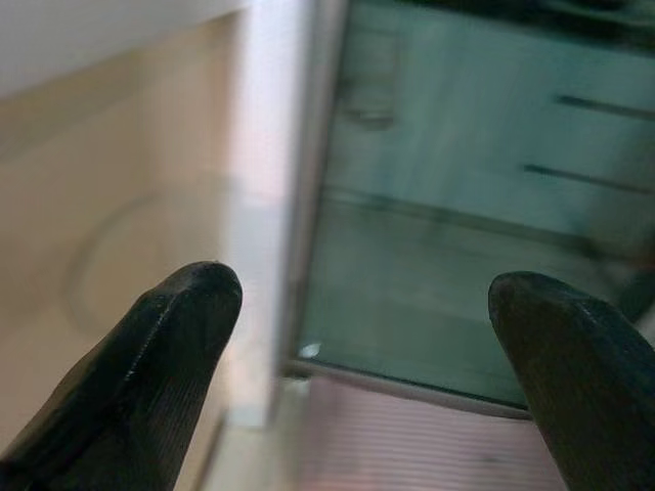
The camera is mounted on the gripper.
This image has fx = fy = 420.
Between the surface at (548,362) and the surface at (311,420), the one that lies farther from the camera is the surface at (311,420).
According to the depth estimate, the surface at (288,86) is 17.2 inches from the camera.
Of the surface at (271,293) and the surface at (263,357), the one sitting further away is the surface at (263,357).
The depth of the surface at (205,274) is 3.5 inches.
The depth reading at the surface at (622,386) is 2.4 inches.
